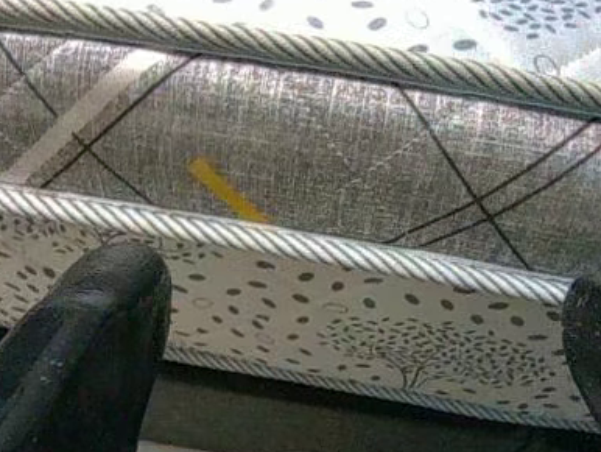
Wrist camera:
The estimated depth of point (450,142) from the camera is 0.197 m.
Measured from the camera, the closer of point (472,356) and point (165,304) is point (165,304).
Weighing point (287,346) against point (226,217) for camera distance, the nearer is point (226,217).
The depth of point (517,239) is 0.210 m.
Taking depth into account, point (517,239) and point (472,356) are 0.085 m apart.
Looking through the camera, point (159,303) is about 0.095 m away.
